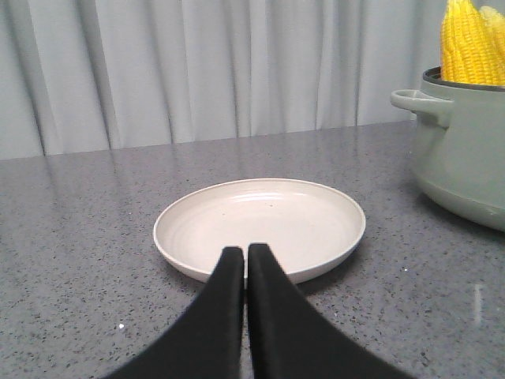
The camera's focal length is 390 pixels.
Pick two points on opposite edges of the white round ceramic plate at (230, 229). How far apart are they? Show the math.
True size ≈ 18.9 cm
Edge pixels: (154, 229), (364, 231)
Size in the image = √((364 − 154)² + (231 − 229)²) = 210 px
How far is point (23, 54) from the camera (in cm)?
71.2
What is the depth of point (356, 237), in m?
0.335
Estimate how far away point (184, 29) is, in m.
0.691
